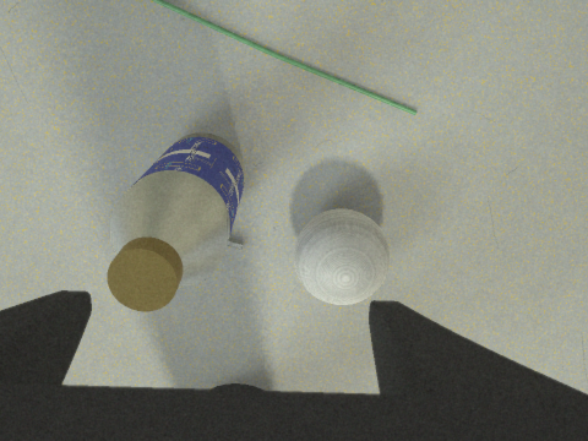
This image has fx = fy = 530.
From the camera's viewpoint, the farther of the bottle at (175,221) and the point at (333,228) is the point at (333,228).
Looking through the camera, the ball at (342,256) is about 33.7 cm away.
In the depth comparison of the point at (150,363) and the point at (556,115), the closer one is the point at (556,115).
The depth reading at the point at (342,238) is 34.0 cm.
